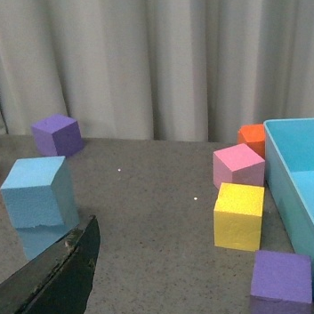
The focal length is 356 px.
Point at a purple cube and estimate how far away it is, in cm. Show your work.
Location: (281, 293)
Endpoints: (250, 292), (312, 298)
Apparent size = √((312 - 250)² + (298 - 292)²) = 62 px
True size ≈ 5.8 cm
Depth = focal length × true size / apparent size = 356 × 5.8 / 62 = 33.3 cm
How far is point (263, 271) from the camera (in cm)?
35.6
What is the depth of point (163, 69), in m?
0.674
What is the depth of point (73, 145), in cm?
66.2
